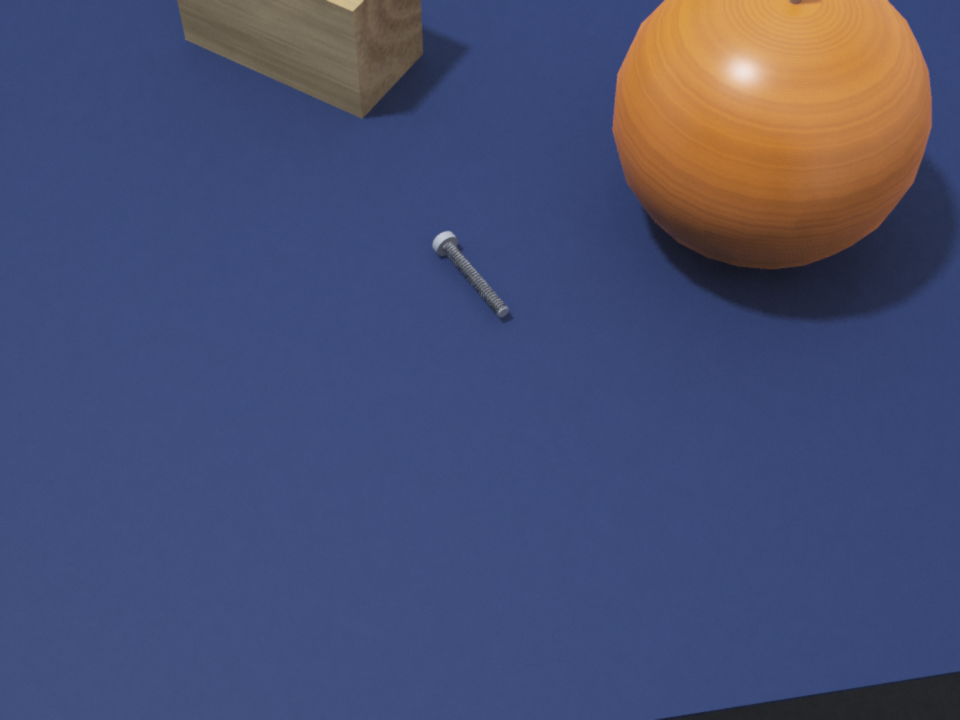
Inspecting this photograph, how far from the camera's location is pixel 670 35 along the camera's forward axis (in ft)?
0.951

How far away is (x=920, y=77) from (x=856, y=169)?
0.085 ft

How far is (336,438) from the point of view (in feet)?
0.972

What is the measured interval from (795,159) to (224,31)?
0.155 meters

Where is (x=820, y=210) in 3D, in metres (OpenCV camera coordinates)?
(0.069, -0.030, 0.286)

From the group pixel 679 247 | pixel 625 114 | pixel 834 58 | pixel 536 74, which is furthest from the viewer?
pixel 536 74

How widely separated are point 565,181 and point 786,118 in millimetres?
74

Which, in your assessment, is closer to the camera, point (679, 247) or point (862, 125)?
point (862, 125)

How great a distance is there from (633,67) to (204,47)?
0.126 metres

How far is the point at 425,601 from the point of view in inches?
10.80

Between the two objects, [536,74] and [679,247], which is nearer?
[679,247]

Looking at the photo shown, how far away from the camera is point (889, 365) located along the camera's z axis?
1.010 ft

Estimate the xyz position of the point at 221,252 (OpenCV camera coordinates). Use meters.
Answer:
(-0.059, -0.025, 0.326)

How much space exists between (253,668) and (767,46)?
156 mm

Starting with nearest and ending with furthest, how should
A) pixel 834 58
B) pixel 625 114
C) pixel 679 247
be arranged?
pixel 834 58 → pixel 625 114 → pixel 679 247

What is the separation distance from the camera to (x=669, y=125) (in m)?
0.287

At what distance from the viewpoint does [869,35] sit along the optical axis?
28.2 centimetres

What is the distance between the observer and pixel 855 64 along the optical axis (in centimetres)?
27.9

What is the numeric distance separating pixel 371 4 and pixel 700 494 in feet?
0.451

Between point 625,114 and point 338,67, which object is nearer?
point 625,114

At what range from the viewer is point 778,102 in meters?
0.276

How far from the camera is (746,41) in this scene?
0.918ft

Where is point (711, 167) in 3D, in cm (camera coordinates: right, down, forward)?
(4.6, -3.9, 28.4)
